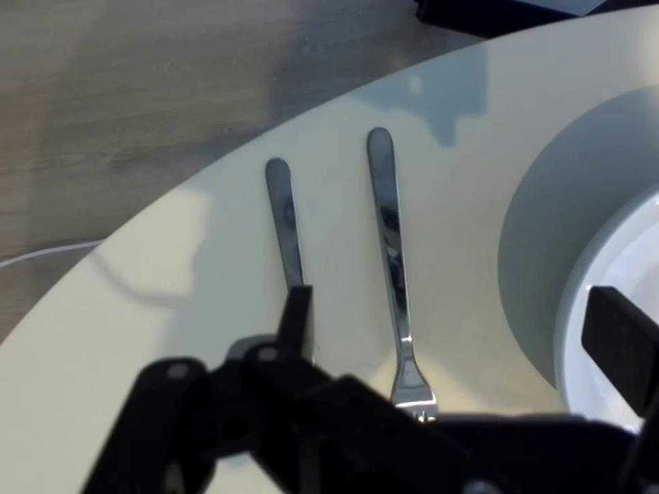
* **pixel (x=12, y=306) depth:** 1.10 m.
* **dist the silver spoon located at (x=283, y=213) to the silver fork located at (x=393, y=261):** 0.06 m.
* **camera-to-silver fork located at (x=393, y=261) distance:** 0.27 m.
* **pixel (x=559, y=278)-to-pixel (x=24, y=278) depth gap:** 0.82 m.
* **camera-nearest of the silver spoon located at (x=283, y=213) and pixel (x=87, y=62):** The silver spoon located at (x=283, y=213).
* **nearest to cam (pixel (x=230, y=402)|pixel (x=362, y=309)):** Pixel (x=230, y=402).
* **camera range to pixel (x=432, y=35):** 0.94 m.
